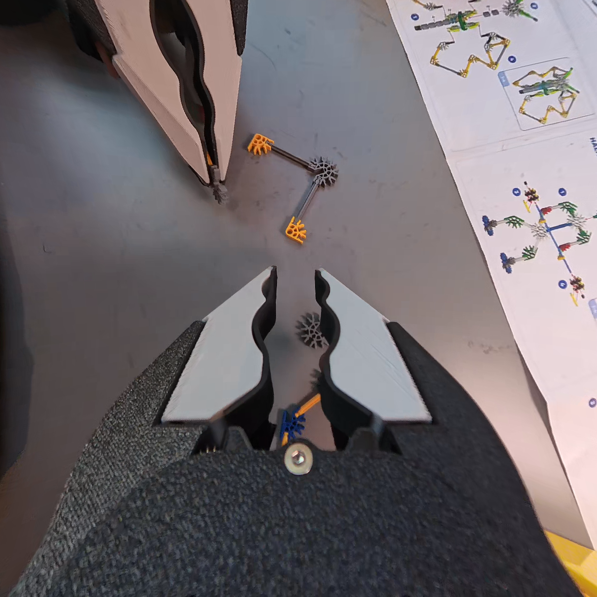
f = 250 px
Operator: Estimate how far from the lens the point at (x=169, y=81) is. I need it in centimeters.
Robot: Somewhere near 12.4 cm.
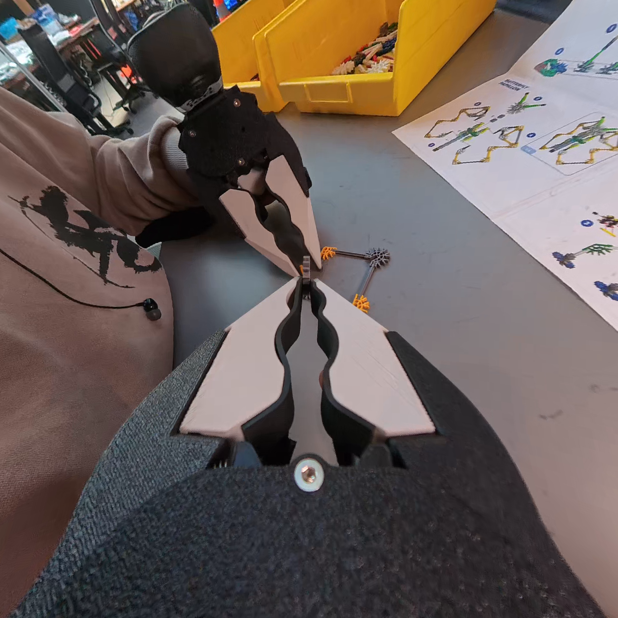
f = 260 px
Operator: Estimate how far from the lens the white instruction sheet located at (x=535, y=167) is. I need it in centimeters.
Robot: Somewhere near 23.0 cm.
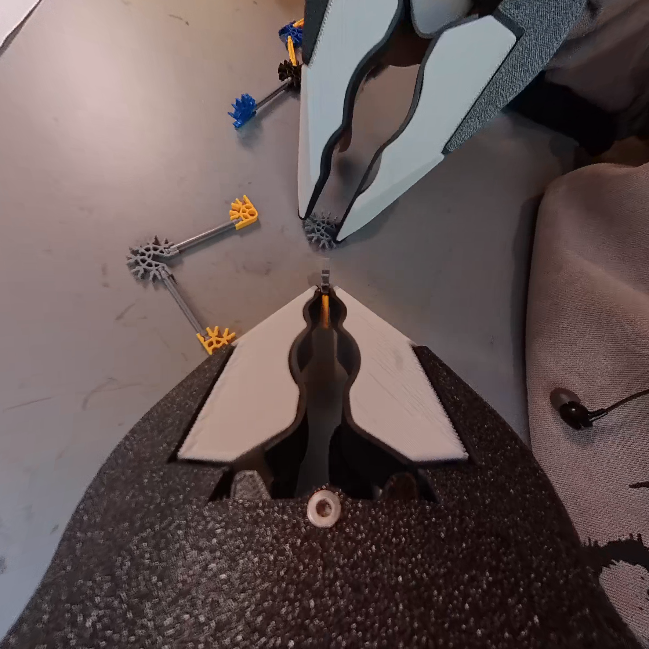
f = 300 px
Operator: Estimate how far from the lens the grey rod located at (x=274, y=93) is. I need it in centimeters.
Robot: Somewhere near 18.0 cm.
